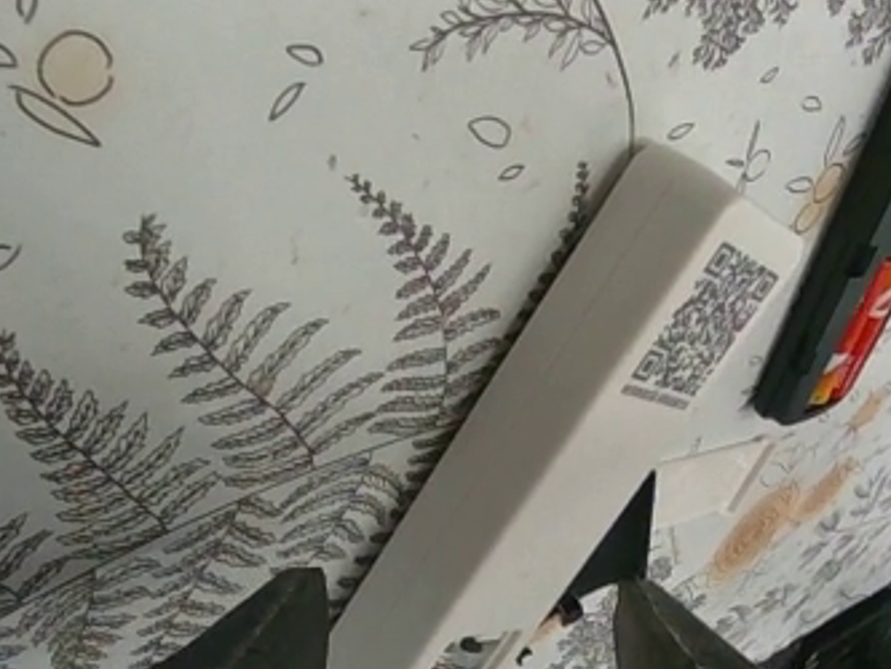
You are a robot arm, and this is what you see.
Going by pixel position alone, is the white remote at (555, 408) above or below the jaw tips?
Above.
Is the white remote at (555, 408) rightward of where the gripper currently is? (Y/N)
Y.
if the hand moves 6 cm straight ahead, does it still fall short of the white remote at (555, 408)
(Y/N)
N.
